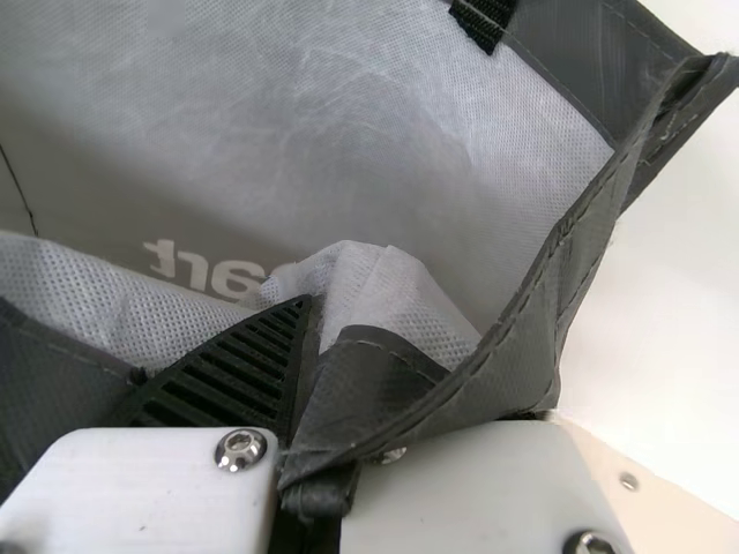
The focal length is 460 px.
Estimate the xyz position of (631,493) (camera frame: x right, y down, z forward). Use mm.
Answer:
(219, 183, 378)

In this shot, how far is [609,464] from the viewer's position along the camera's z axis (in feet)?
1.276

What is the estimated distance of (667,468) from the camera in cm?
37.4

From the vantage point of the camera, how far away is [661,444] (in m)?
0.359

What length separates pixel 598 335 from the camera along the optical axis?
314 millimetres

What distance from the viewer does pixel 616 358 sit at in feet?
1.049

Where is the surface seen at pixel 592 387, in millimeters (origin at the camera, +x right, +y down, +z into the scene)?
(175, 87, 355)

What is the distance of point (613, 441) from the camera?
1.275 ft

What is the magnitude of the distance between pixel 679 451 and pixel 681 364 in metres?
0.107

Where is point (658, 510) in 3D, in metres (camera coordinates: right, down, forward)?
(0.239, 0.194, 0.372)

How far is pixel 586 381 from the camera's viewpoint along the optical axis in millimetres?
355

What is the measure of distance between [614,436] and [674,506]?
0.238 ft

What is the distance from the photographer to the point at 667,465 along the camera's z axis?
0.371 m

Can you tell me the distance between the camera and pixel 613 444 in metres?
0.392
